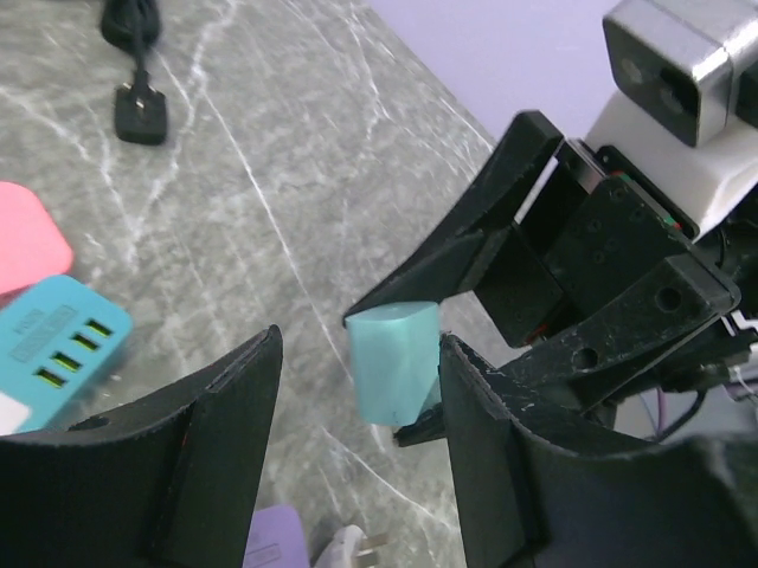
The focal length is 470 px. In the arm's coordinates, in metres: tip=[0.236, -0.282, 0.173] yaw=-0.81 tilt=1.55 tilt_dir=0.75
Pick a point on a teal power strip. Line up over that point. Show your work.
Teal power strip: at (64, 334)
Where the gripper would land: (217, 466)
Error right in the picture ≈ -0.093 m
Error up in the picture ≈ 0.037 m
Picture right, in the arm's axes = (cos(yaw), sin(yaw)) = (cos(-0.81), sin(-0.81)) = (0.689, -0.724)
Picture up, in the arm's axes = (-sin(yaw), cos(yaw)) = (0.724, 0.689)
Move = error right × picture right + error up × picture up = -0.093 × (0.689, -0.724) + 0.037 × (0.724, 0.689) = (-0.037, 0.093) m
Target = tip + move = (0.236, -0.282) + (-0.037, 0.093) = (0.199, -0.189) m
Length of the move = √((-0.037)² + 0.093²) = 0.100 m
Lined up before the move (within 0.02 m)? 0.100 ≥ 0.02, so no
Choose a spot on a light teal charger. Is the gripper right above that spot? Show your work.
Light teal charger: at (393, 336)
Where the gripper would land: (217, 466)
Error right in the picture ≈ 0.020 m
Error up in the picture ≈ 0.014 m
Picture right, in the arm's axes = (cos(yaw), sin(yaw)) = (cos(-0.81), sin(-0.81)) = (0.689, -0.724)
Picture up, in the arm's axes = (-sin(yaw), cos(yaw)) = (0.724, 0.689)
Move = error right × picture right + error up × picture up = 0.020 × (0.689, -0.724) + 0.014 × (0.724, 0.689) = (0.024, -0.005) m
Target = tip + move = (0.236, -0.282) + (0.024, -0.005) = (0.260, -0.287) m
Length of the move = √(0.024² + (-0.005)²) = 0.025 m
Lined up (within 0.02 m)? 0.025 ≥ 0.02, so no
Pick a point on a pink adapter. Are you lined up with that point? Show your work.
Pink adapter: at (36, 253)
Where the gripper would land: (217, 466)
Error right in the picture ≈ -0.123 m
Error up in the picture ≈ 0.084 m
Picture right, in the arm's axes = (cos(yaw), sin(yaw)) = (cos(-0.81), sin(-0.81)) = (0.689, -0.724)
Picture up, in the arm's axes = (-sin(yaw), cos(yaw)) = (0.724, 0.689)
Move = error right × picture right + error up × picture up = -0.123 × (0.689, -0.724) + 0.084 × (0.724, 0.689) = (-0.024, 0.147) m
Target = tip + move = (0.236, -0.282) + (-0.024, 0.147) = (0.212, -0.135) m
Length of the move = √((-0.024)² + 0.147²) = 0.149 m
Lined up (within 0.02 m)? 0.149 ≥ 0.02, so no
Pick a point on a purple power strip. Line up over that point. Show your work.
Purple power strip: at (277, 539)
Where the gripper would land: (217, 466)
Error right in the picture ≈ 0.030 m
Error up in the picture ≈ -0.037 m
Picture right, in the arm's axes = (cos(yaw), sin(yaw)) = (cos(-0.81), sin(-0.81)) = (0.689, -0.724)
Picture up, in the arm's axes = (-sin(yaw), cos(yaw)) = (0.724, 0.689)
Move = error right × picture right + error up × picture up = 0.030 × (0.689, -0.724) + (-0.037) × (0.724, 0.689) = (-0.006, -0.047) m
Target = tip + move = (0.236, -0.282) + (-0.006, -0.047) = (0.230, -0.329) m
Length of the move = √((-0.006)² + (-0.047)²) = 0.047 m
Lined up before the move (within 0.02 m)? 0.047 ≥ 0.02, so no
